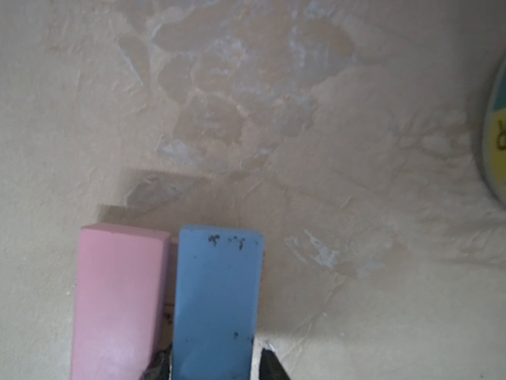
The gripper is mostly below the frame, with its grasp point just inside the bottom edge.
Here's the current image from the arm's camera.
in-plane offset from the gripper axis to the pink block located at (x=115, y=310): Left by 3.4 centimeters / up by 2.1 centimeters
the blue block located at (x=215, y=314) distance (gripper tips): 2.2 centimeters
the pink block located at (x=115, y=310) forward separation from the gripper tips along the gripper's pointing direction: 0.6 centimeters
